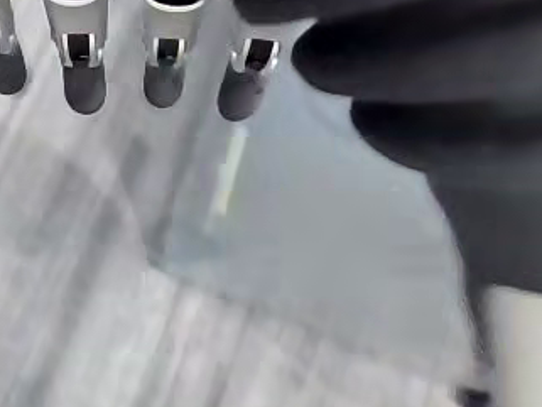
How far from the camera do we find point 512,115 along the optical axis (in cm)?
9.1

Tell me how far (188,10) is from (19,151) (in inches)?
18.71

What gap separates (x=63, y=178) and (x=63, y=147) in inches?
1.41

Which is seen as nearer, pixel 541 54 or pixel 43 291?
pixel 541 54

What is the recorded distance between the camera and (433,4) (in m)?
0.076

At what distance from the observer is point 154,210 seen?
0.610m

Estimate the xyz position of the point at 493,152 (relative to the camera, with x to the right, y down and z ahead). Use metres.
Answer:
(0.037, -0.009, 0.093)

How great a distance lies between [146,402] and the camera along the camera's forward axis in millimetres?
586

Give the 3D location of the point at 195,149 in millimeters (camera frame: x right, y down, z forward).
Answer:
(-99, -69, 646)

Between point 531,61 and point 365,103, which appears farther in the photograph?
point 365,103

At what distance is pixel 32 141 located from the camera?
54.0 centimetres

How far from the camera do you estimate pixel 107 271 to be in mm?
575

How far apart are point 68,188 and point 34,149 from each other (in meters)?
0.058

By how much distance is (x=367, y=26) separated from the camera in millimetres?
82

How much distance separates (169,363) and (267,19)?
1.930 feet

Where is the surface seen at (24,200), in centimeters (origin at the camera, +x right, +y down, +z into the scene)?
(-27.4, -0.3, 53.0)

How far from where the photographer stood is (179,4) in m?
0.128

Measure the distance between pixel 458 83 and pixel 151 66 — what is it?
0.333 ft

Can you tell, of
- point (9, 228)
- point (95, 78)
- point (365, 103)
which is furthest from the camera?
point (9, 228)

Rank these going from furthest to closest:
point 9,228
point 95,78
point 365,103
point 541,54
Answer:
1. point 9,228
2. point 95,78
3. point 365,103
4. point 541,54

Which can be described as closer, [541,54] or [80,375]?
[541,54]

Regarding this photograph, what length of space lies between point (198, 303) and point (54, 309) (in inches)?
6.85

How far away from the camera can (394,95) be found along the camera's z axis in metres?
0.087
